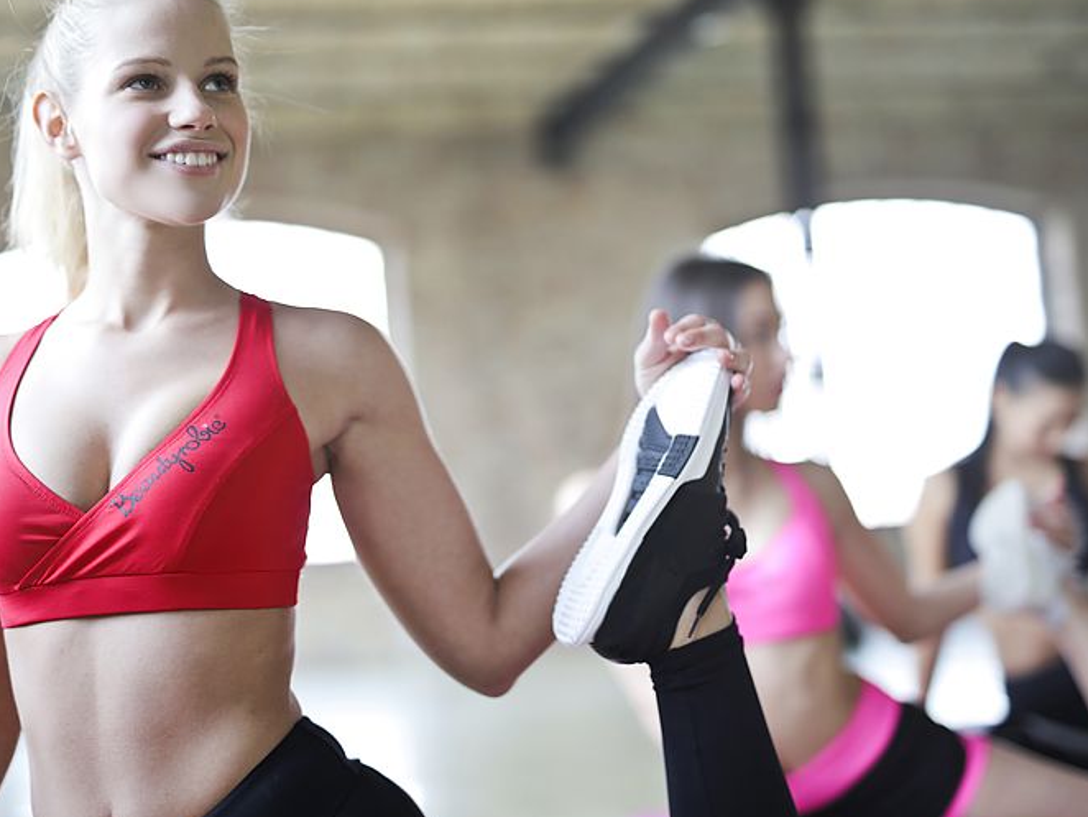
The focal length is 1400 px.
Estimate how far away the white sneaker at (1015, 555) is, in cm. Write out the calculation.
Edges: (1016, 479), (1016, 612)
Real size parallel to the image plane ≈ 20.5 cm
Size in the image = 612 − 479 = 133 px
Depth = focal length × real size ÷ size in the image = 1400 × 20.5 ÷ 133 = 215.8 cm
